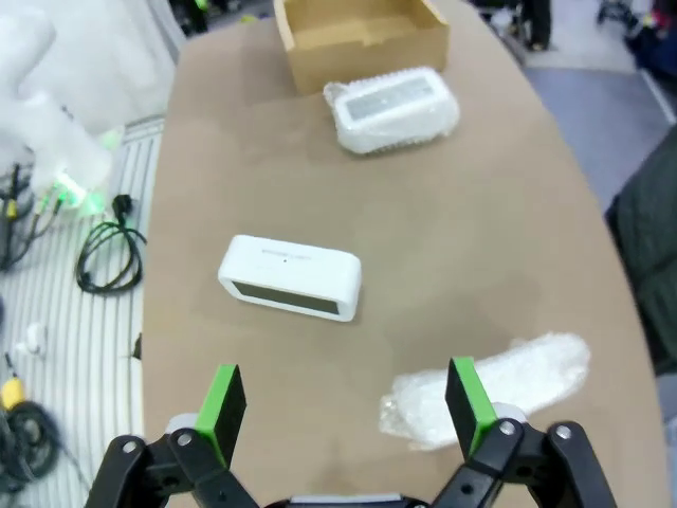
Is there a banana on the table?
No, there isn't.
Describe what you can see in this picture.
Your gripper with green-lined fingers is above a brown table holding a white device with a dark display, two things in clear or white plastic wrapping, and an open cardboard box, with cables and a white machine off to the left.
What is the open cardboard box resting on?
The brown tabletop
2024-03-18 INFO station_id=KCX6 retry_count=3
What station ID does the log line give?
The station ID is KCX6.
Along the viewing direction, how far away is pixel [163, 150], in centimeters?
53.4 cm
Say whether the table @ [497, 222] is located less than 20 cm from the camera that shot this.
no
